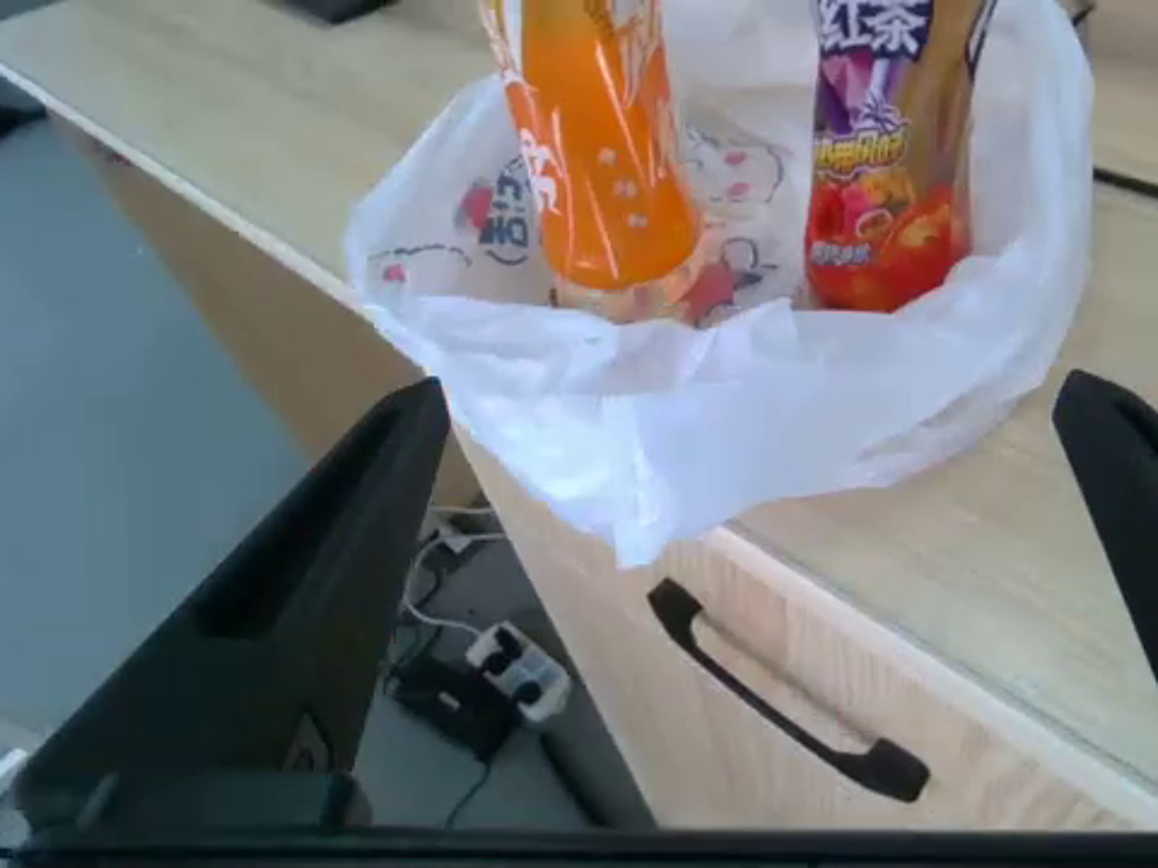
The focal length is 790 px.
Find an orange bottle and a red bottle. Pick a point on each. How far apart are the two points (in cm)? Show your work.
Orange bottle: at (594, 145), depth ~ 27.5 cm
Red bottle: at (896, 169), depth ~ 25.8 cm
Offset in the image plane ~ 10.2 cm
Depth offset = 27.5 - 25.8 = 1.7 cm
Distance = sqrt(offset in the image plane**2 + depth offset**2) = sqrt(10.2**2 + 1.7**2) = 10.3 cm
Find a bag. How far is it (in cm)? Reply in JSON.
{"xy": [729, 399], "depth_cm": 19.9}
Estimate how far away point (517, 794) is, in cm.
116.0
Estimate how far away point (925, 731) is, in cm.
26.3
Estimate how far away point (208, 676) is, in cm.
6.8
